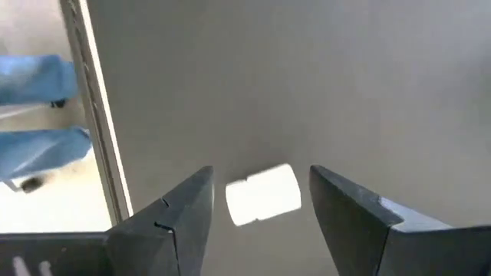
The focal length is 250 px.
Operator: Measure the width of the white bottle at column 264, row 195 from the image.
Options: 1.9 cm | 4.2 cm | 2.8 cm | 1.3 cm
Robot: 4.2 cm
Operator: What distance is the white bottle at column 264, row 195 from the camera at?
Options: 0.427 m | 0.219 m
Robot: 0.219 m
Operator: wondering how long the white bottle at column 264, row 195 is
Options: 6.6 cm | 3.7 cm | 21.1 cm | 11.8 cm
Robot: 6.6 cm
